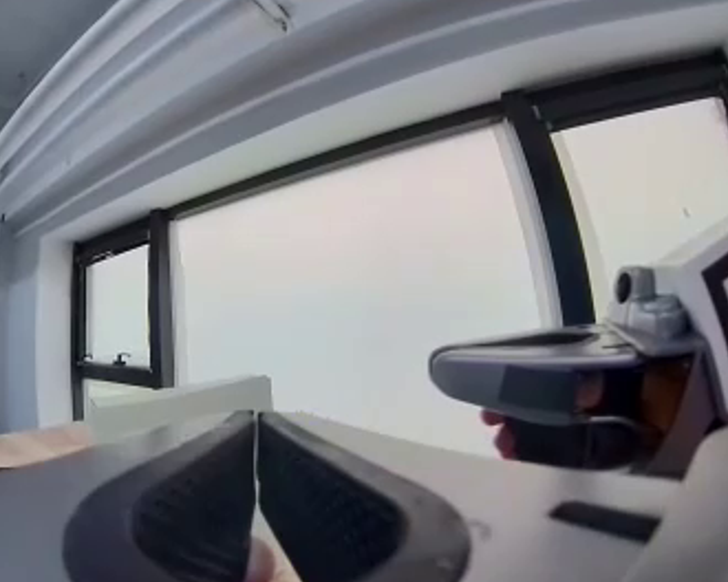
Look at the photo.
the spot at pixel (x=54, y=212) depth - 4.8 ft.
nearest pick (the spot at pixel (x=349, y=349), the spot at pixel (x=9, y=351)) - The spot at pixel (x=349, y=349).
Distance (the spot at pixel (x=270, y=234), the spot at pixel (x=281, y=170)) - 1.0 ft.
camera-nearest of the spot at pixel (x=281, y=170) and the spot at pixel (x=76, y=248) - The spot at pixel (x=281, y=170).
